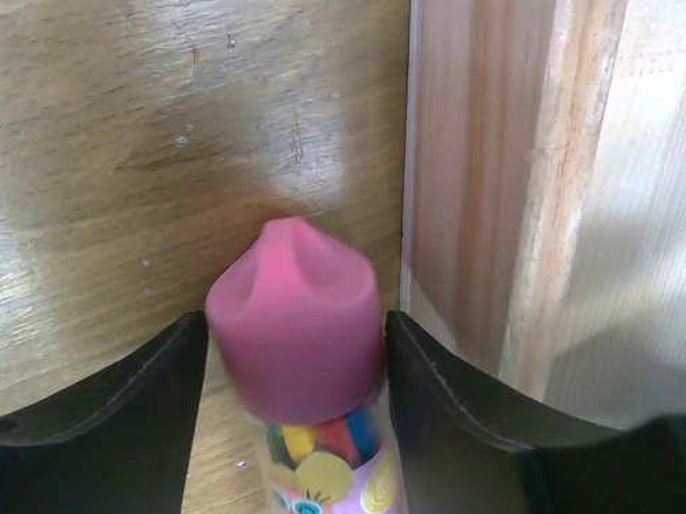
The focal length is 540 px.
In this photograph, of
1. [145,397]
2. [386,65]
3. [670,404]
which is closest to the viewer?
[145,397]

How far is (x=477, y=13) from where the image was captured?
115 mm

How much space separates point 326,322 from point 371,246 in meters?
0.049

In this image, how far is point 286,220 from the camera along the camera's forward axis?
0.452ft

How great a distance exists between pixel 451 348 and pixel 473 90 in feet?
0.235

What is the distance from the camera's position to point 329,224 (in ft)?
0.514

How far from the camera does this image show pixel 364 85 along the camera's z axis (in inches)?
5.60

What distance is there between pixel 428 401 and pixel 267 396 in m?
0.048

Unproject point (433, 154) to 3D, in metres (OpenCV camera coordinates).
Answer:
(0.024, -0.027, 0.142)

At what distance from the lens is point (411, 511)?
110 millimetres

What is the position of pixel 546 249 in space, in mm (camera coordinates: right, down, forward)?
(44, -2, 119)

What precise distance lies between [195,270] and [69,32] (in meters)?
0.065

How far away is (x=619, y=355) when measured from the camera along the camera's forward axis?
0.798ft

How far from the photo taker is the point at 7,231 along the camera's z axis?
121mm

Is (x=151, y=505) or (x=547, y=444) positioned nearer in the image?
(x=547, y=444)

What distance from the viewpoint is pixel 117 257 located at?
0.443ft

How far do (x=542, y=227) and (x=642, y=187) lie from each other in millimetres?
106

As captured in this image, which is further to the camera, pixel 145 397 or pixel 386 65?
pixel 386 65

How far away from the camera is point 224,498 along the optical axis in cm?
18.8

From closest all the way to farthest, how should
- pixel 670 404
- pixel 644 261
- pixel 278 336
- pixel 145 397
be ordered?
pixel 145 397, pixel 278 336, pixel 644 261, pixel 670 404

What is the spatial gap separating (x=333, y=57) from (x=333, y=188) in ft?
0.116

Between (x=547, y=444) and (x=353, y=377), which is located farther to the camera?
(x=353, y=377)

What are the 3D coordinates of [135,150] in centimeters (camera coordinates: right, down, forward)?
(-4.9, -2.5, 12.5)
